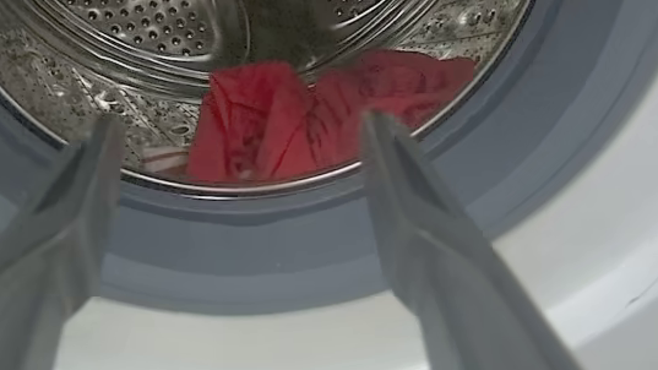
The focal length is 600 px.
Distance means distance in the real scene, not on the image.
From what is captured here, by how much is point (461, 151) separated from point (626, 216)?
0.278 ft

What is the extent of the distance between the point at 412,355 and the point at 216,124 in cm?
23.6

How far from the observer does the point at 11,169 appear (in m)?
0.285

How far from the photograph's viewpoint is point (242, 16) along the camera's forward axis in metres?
0.625

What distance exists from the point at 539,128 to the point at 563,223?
0.059 meters

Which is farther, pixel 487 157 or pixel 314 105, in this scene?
pixel 314 105

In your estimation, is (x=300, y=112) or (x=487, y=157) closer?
(x=487, y=157)

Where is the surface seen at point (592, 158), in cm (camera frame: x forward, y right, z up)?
(29.8, 12.1, 1.3)

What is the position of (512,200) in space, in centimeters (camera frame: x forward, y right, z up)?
(30.3, 8.5, -0.6)

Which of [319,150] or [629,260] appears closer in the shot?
[629,260]

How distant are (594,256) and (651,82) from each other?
0.339 ft

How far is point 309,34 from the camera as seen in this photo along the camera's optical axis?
0.659 m

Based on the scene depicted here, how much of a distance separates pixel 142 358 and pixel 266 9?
40.3 cm

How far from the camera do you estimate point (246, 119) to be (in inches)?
19.91

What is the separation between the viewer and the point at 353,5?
0.656 metres

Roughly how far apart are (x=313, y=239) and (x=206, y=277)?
0.202 ft

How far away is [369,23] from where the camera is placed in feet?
2.167

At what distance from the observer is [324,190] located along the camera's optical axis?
0.377 metres

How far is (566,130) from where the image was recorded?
0.282 m

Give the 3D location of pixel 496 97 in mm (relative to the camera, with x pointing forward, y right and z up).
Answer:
(325, 86, 46)

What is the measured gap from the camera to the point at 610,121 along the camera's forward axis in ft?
0.921
